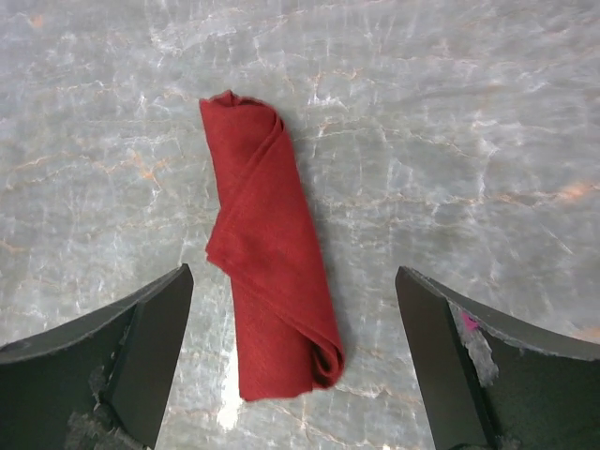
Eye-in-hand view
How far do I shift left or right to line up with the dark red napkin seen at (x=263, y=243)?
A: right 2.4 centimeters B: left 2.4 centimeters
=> B
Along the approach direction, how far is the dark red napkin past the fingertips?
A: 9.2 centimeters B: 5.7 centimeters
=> A
